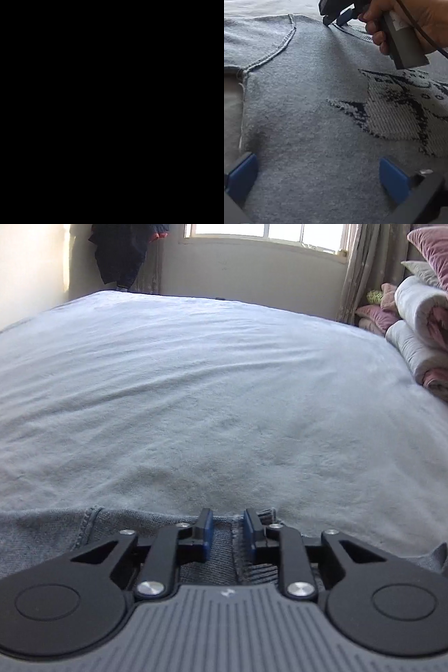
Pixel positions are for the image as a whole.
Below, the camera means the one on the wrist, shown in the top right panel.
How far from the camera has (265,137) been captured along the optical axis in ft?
0.546

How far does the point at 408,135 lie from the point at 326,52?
0.157 metres

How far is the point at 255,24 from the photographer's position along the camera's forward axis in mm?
323

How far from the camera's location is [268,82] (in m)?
0.217

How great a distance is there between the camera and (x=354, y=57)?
0.319m

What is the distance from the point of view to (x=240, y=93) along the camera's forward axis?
199mm

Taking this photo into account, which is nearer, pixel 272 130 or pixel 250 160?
pixel 250 160

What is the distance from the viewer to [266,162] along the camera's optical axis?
0.492ft

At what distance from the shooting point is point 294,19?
1.233 feet

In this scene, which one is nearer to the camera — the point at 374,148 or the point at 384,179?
the point at 384,179

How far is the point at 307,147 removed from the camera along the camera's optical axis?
0.170m

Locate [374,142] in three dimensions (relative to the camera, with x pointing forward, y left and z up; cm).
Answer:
(19.0, -3.0, -2.3)

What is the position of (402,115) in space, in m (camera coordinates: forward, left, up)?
(0.231, -0.064, -0.003)

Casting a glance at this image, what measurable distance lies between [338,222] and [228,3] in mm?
431

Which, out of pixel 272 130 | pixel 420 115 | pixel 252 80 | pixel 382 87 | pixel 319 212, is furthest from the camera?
pixel 382 87

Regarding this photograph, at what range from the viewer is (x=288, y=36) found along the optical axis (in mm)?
312

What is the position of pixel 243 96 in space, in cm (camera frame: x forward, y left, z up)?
(19.4, 7.7, 1.2)

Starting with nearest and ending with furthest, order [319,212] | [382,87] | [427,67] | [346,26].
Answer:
[319,212]
[382,87]
[427,67]
[346,26]

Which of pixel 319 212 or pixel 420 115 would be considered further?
pixel 420 115

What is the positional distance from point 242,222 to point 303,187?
0.078 m

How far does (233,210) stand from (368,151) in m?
0.124

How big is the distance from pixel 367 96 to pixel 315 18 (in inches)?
10.16

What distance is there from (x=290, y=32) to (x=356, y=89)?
5.62 inches
